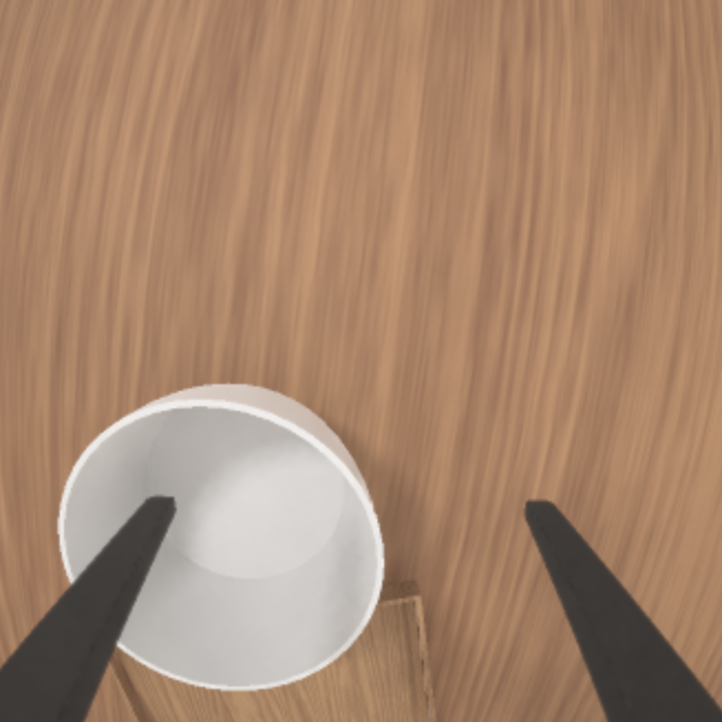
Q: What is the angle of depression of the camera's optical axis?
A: Roughly 81°
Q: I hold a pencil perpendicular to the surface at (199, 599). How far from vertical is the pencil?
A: Roughly 80°
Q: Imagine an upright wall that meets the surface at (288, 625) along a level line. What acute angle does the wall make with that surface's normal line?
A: Roughly 84°
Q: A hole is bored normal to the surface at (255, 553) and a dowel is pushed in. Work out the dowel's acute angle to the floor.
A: Roughly 90°
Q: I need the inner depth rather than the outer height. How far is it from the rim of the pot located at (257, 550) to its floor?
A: Roughly 6.6 cm
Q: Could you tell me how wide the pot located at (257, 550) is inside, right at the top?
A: Roughly 10.3 cm
